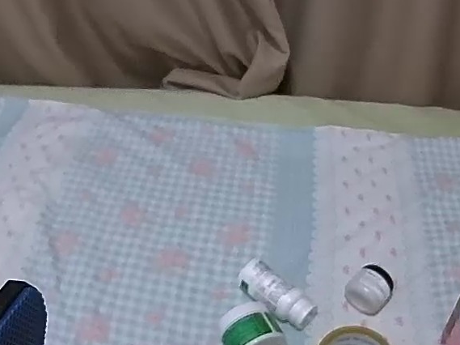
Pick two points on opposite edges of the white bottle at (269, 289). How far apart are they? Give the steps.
Physical size ≈ 11.5 cm
Edges: (242, 269), (310, 320)
Apparent size = √((310 - 242)² + (320 - 269)²) = 85 px
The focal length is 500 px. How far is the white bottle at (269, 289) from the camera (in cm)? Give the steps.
Depth = focal length × physical size / apparent size = 500 × 11.5 / 85 = 67.6 cm
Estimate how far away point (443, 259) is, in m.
0.716
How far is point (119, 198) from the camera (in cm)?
81.3
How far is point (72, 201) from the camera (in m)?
0.802
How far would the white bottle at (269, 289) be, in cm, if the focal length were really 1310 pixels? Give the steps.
Depth = focal length × physical size / apparent size = 1310 × 11.5 / 85 = 177.2 cm
